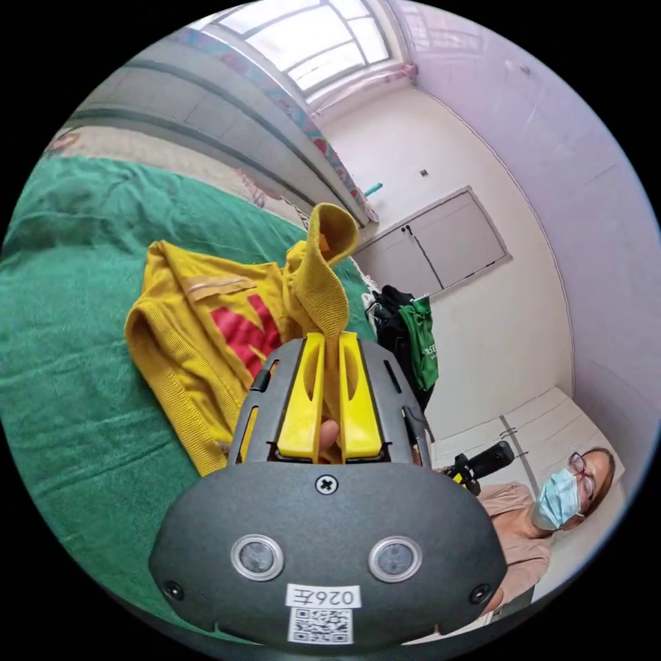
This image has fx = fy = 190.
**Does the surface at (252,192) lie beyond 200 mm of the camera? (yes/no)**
Yes.

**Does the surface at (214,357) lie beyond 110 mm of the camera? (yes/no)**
Yes.

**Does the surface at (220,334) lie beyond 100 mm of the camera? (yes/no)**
Yes.

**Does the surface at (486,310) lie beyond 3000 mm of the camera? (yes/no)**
No.

